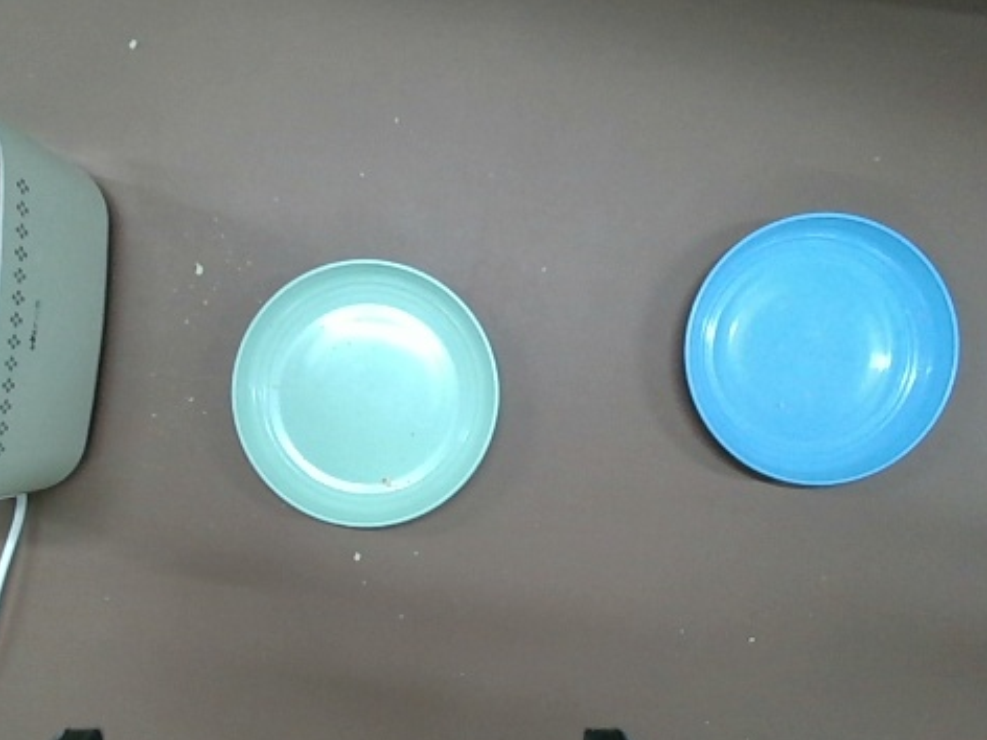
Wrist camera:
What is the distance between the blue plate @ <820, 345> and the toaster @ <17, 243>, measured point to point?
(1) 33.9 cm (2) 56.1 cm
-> 2
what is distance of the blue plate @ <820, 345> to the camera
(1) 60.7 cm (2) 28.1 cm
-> 1
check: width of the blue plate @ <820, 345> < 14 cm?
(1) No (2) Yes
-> 1
